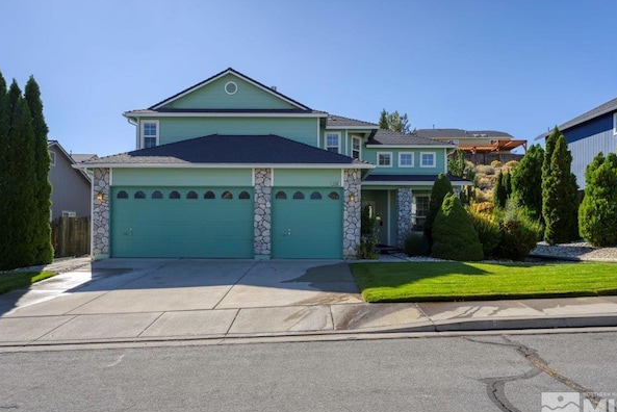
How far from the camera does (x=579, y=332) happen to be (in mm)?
6184

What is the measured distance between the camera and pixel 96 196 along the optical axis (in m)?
14.9

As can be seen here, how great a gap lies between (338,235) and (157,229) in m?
6.48

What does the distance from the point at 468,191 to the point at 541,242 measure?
8.67m

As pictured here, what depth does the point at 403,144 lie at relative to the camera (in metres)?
22.0

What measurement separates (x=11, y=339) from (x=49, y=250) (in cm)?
904

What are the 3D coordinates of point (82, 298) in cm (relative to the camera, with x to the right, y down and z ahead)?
(-499, 203, 933)

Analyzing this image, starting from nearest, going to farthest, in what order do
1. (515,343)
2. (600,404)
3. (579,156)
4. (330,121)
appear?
(600,404) → (515,343) → (330,121) → (579,156)

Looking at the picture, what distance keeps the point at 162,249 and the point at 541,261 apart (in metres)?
14.1

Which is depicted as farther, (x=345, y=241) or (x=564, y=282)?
(x=345, y=241)

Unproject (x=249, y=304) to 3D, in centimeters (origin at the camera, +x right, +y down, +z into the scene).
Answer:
(-119, 197, 841)

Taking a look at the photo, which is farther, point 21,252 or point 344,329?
point 21,252

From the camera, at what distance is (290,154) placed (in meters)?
15.6

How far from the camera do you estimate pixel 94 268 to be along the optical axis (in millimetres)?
13130

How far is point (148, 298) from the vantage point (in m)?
9.19

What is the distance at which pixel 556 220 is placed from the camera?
63.5 ft

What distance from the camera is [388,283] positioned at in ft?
31.1

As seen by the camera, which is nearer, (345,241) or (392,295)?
(392,295)

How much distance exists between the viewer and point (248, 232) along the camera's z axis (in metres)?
14.9

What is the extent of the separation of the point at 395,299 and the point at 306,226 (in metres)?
7.14

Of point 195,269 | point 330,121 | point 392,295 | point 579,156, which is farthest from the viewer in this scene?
point 579,156

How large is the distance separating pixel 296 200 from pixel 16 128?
31.1ft

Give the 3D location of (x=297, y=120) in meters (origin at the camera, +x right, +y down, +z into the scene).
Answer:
(-0.50, -3.77, 18.18)
